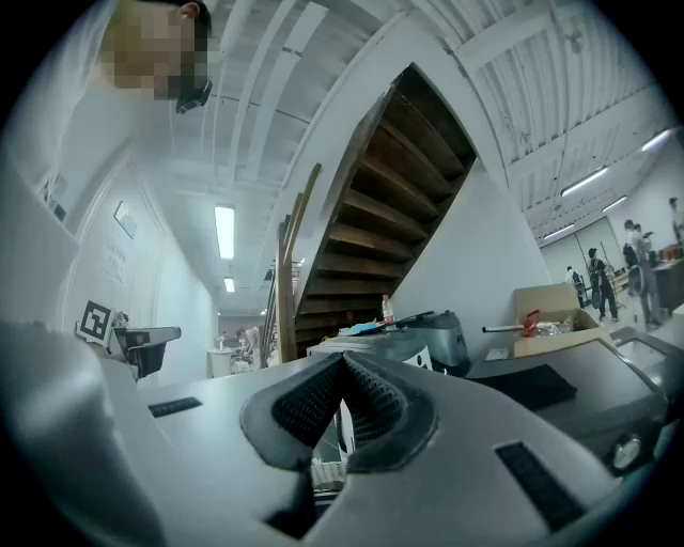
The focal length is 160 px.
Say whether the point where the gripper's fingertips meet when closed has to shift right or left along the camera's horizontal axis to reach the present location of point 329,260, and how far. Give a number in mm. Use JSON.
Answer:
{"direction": "left", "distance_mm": 119}

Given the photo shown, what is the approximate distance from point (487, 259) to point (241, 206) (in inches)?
103.74

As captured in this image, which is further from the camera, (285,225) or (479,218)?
(285,225)

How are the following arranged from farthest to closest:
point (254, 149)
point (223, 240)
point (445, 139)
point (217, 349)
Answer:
point (217, 349)
point (223, 240)
point (445, 139)
point (254, 149)

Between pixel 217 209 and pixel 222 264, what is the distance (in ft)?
6.54

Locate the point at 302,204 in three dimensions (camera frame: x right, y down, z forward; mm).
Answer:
(-357, -586, 1303)

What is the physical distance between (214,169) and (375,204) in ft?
4.28

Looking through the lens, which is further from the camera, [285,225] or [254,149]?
[285,225]

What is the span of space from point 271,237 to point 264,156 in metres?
1.10

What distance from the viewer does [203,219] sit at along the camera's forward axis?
159.5cm

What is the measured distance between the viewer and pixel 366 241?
1.35 m

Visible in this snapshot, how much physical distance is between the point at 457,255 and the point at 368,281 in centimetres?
100.6

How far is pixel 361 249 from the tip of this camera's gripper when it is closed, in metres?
1.37

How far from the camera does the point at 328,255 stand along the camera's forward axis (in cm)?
135.6

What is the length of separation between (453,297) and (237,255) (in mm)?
3236

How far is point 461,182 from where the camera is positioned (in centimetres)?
133.2

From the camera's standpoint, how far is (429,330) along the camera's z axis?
1117mm

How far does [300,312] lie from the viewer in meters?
1.52

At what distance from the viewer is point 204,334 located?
251.0 cm

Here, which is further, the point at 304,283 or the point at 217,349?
the point at 217,349

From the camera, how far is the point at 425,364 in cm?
72.7

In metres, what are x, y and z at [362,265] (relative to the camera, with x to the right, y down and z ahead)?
(0.177, -0.069, 1.555)

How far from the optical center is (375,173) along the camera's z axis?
100.0cm

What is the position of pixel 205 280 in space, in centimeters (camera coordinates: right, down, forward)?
(-283.9, 16.0, 270.3)

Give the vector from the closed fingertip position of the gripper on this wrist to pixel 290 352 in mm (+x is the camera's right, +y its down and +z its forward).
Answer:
(-501, 690, 1271)

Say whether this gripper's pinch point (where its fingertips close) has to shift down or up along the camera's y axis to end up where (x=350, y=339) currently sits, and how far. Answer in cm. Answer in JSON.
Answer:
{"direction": "down", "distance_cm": 29.8}

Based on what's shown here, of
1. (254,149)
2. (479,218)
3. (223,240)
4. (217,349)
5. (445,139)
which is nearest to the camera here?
(254,149)
